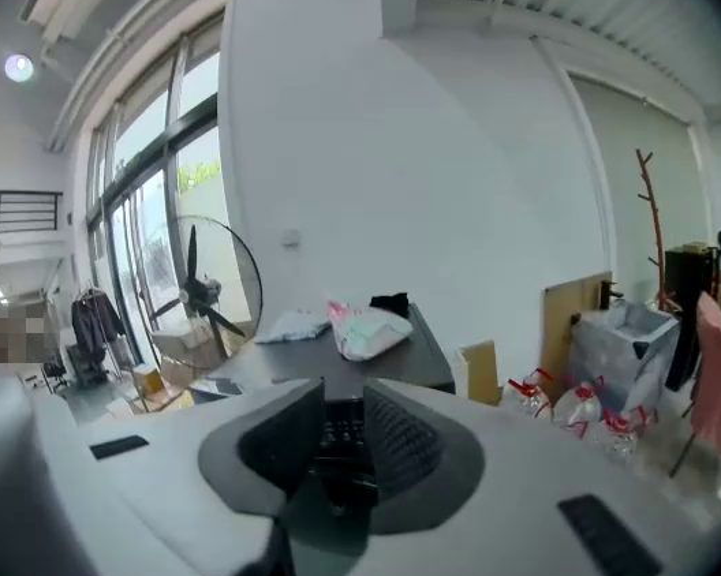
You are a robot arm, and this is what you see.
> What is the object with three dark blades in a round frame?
A large fan
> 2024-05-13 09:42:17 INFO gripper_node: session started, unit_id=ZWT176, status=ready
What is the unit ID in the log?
ZWT176
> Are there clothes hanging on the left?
Yes, dark clothes are hanging on the left.
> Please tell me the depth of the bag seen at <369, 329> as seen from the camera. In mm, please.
486
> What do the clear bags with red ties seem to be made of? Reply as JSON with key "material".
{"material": "plastic"}
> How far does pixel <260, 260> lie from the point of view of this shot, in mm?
1303
